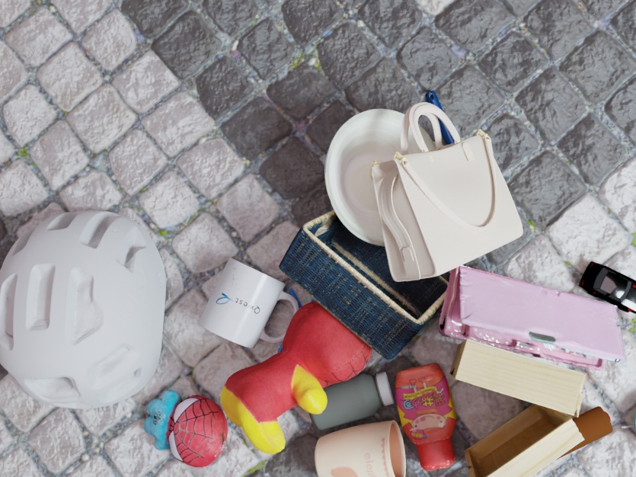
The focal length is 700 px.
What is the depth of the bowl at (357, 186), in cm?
91.1
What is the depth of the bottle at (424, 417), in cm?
91.7
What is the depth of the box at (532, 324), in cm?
86.4
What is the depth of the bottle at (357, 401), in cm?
92.5
